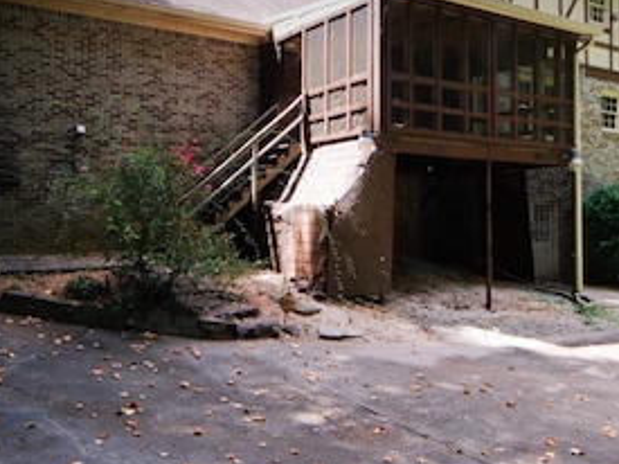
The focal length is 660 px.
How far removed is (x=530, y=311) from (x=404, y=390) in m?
5.59

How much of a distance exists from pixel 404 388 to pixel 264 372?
1316 millimetres

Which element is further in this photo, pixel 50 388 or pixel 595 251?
pixel 595 251

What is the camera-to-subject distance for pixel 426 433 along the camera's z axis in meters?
5.18

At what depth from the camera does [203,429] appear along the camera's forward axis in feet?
16.0

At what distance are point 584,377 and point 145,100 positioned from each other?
28.6 ft

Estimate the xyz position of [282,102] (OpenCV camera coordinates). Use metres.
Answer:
(-0.58, -2.68, 13.13)

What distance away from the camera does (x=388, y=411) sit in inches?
222

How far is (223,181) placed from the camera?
12410 mm

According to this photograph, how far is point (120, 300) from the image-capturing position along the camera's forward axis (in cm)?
766

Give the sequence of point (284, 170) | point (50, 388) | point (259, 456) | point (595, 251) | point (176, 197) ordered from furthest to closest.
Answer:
point (595, 251), point (284, 170), point (176, 197), point (50, 388), point (259, 456)

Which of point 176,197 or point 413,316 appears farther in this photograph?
point 413,316

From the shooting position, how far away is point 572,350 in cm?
892

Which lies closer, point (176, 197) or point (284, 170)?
point (176, 197)

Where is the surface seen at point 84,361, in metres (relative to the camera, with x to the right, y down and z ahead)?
(-2.16, 1.21, 6.26)

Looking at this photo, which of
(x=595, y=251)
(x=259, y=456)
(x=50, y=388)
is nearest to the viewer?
(x=259, y=456)

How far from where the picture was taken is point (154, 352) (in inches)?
269

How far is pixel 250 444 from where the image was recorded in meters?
4.68

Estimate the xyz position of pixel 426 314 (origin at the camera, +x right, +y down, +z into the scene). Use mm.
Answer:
(1696, 1164, 10054)

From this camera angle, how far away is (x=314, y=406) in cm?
561

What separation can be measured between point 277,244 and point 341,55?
3537 millimetres

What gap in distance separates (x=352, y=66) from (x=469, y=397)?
6.48 metres

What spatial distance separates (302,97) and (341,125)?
1.30 metres
